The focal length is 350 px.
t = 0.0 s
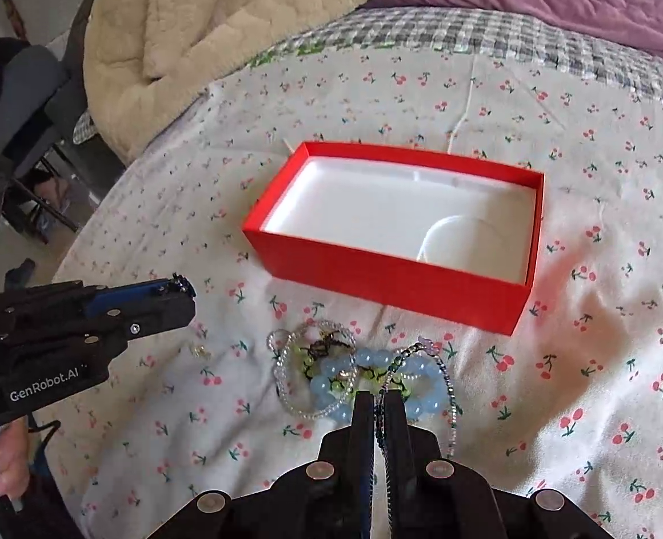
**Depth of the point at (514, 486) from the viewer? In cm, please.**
13.1 cm

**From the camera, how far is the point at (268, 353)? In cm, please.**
23.5 cm

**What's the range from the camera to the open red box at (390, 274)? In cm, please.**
19.4 cm

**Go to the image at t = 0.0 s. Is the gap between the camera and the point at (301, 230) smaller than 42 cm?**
yes

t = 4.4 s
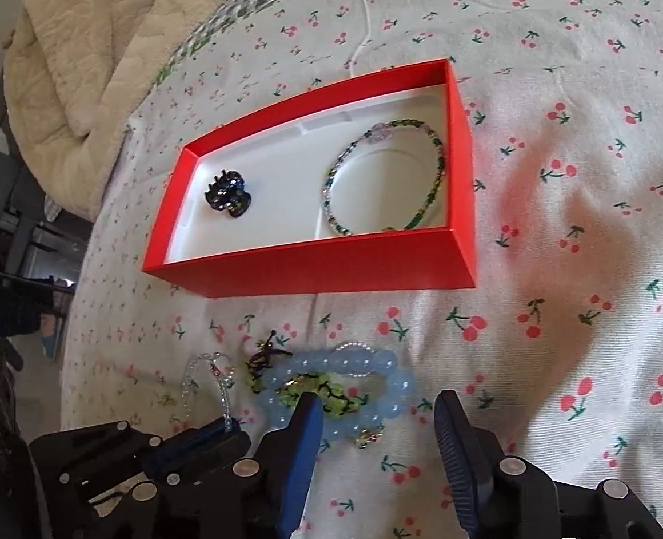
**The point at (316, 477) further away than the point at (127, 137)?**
no

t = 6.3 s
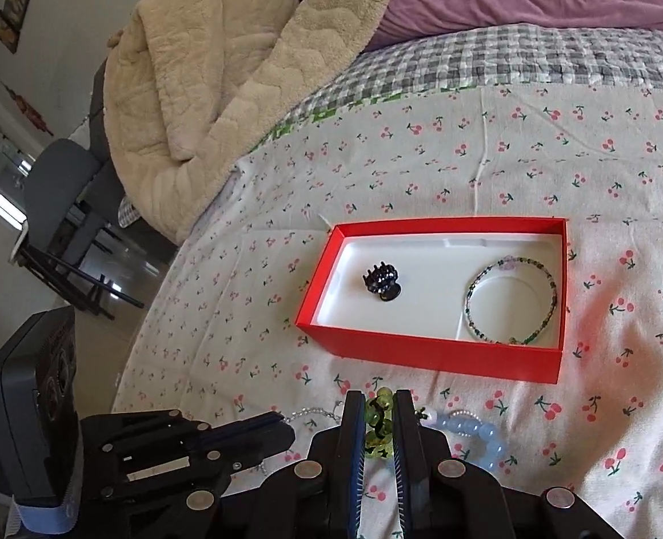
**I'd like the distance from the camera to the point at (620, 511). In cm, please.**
11.1 cm

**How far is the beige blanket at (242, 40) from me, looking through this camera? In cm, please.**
68.5 cm

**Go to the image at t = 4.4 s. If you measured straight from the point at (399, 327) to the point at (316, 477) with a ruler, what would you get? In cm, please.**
8.7 cm

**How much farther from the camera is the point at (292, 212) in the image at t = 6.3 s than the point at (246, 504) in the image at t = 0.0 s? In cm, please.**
34.2 cm

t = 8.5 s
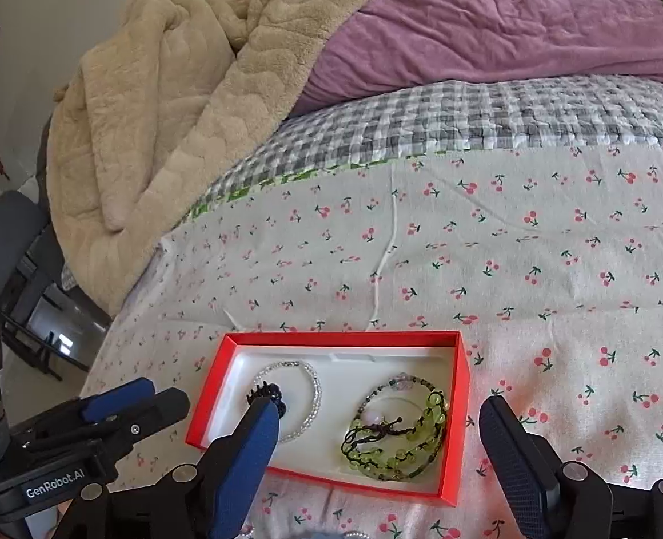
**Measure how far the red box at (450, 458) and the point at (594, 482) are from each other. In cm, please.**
10.4 cm

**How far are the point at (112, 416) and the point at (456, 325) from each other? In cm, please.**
22.4 cm

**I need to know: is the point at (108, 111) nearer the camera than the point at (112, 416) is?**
no

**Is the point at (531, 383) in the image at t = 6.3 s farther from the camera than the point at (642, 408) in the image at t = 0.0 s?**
yes

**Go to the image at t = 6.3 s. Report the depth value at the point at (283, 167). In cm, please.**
50.9 cm

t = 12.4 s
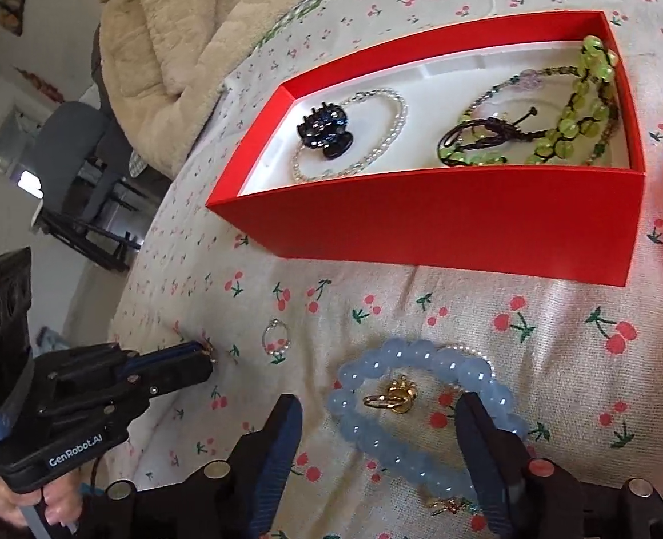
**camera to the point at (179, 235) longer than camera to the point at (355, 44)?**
yes

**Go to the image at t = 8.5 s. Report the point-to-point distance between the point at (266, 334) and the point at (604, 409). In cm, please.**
23.3 cm

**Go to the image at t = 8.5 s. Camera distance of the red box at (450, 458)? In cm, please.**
14.5 cm

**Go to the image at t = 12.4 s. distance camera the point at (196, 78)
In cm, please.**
53.0 cm

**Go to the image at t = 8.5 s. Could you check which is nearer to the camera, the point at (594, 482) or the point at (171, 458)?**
the point at (594, 482)

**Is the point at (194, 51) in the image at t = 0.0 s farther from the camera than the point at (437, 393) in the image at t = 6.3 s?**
yes

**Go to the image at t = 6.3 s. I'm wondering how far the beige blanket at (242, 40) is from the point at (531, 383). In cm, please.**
86.1 cm

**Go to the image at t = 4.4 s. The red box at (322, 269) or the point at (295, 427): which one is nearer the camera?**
the point at (295, 427)

